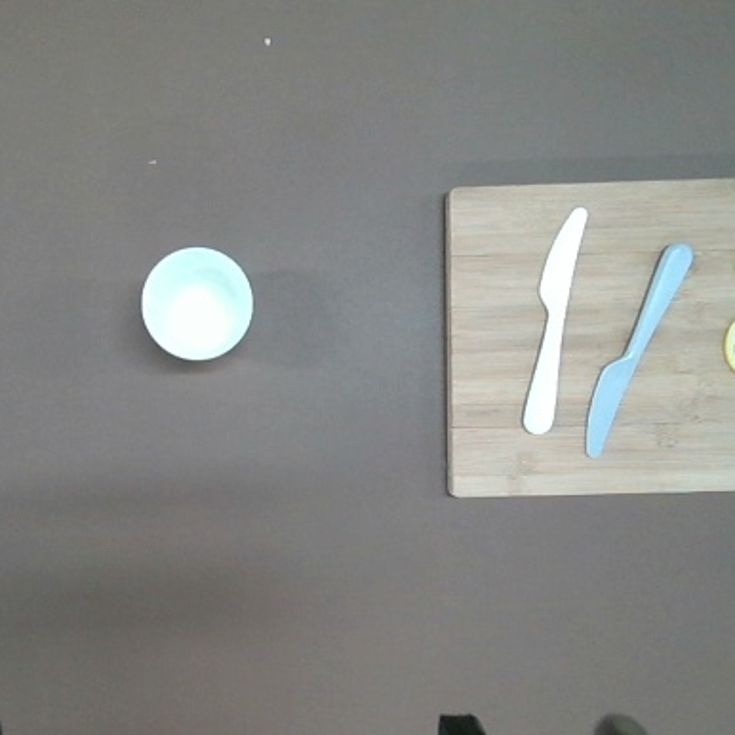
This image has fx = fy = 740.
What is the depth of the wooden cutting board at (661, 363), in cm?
57.4
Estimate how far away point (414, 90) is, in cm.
56.9
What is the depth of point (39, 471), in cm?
60.4
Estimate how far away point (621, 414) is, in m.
0.576
